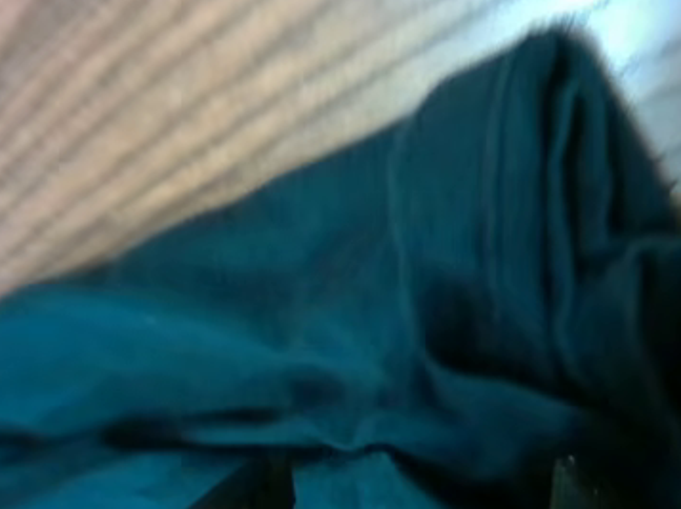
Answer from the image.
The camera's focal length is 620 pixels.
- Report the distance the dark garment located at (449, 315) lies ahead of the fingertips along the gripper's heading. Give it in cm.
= 4.3
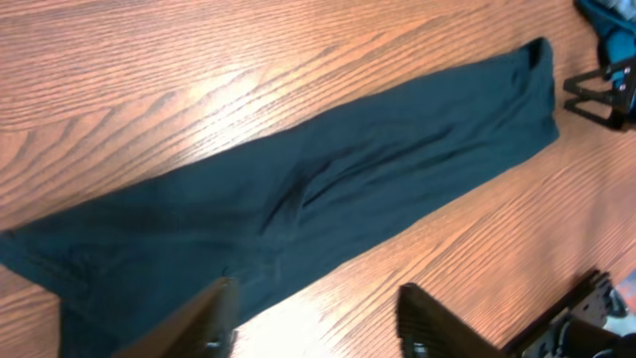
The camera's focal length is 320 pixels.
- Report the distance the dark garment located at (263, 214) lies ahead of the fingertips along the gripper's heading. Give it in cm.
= 21.8
